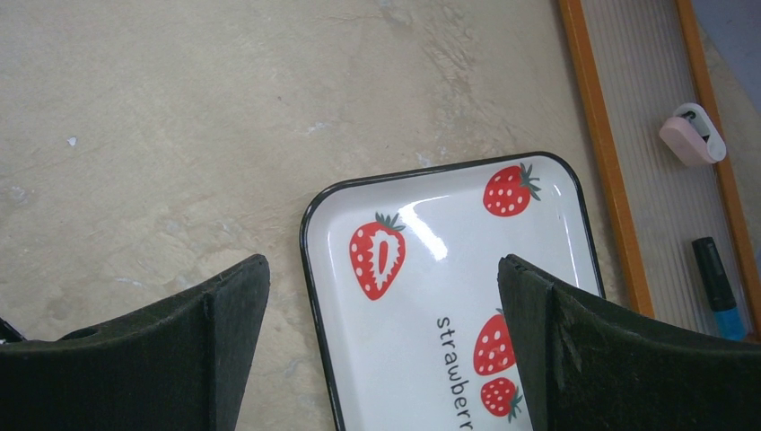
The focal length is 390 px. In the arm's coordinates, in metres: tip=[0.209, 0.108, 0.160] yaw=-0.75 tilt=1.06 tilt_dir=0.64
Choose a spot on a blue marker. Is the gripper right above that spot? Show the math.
Blue marker: pixel (722, 303)
Spot straight below the gripper: (324, 268)
Gap right in the image ~ 0.396 m
Gap up in the image ~ -0.033 m
Image right, in the arm's axes = (cos(yaw), sin(yaw)) = (cos(-0.75), sin(-0.75)) = (0.732, -0.682)
Image up, in the arm's axes = (-sin(yaw), cos(yaw)) = (0.682, 0.732)
Move = gap right * image right + gap up * image up = 0.396 * (0.732, -0.682) + (-0.033) * (0.682, 0.732) = (0.267, -0.294) m
Goal = tip + move = (0.209, 0.108) + (0.267, -0.294) = (0.476, -0.186) m
Length of the move = sqrt(0.267**2 + (-0.294)**2) = 0.397 m
Lined up (within 0.02 m)? 0.397 >= 0.02, so no
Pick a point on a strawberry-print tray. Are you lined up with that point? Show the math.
Strawberry-print tray: pixel (410, 233)
Spot straight below the gripper: (324, 268)
Gap right in the image ~ 0.070 m
Gap up in the image ~ 0.029 m
Image right, in the arm's axes = (cos(yaw), sin(yaw)) = (cos(-0.75), sin(-0.75)) = (0.732, -0.682)
Image up, in the arm's axes = (-sin(yaw), cos(yaw)) = (0.682, 0.732)
Move = gap right * image right + gap up * image up = 0.070 * (0.732, -0.682) + 0.029 * (0.682, 0.732) = (0.071, -0.027) m
Goal = tip + move = (0.209, 0.108) + (0.071, -0.027) = (0.280, 0.081) m
Length of the move = sqrt(0.071**2 + (-0.027)**2) = 0.076 m
Lined up (within 0.02 m)? 0.076 >= 0.02, so no
